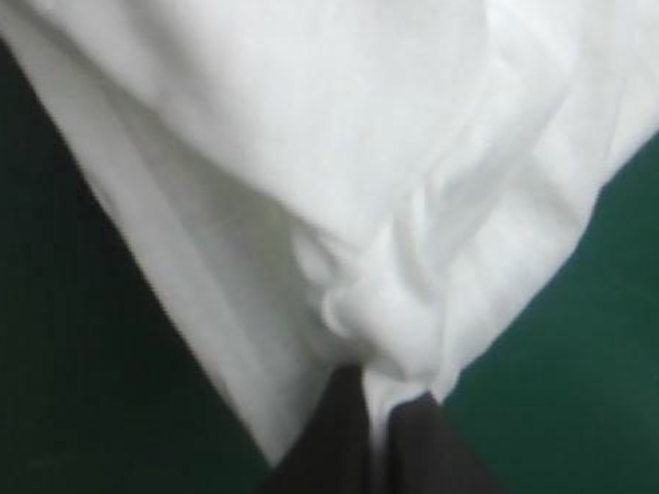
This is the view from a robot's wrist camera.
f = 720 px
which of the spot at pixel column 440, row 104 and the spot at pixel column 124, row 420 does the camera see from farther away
spot at pixel column 124, row 420
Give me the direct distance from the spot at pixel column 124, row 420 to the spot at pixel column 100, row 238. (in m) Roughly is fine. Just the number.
0.04
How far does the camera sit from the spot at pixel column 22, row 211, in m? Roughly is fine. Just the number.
0.14
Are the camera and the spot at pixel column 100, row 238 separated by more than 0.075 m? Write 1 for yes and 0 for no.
1
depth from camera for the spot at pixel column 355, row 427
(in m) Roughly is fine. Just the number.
0.10
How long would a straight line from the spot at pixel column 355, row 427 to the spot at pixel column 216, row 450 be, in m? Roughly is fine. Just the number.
0.08
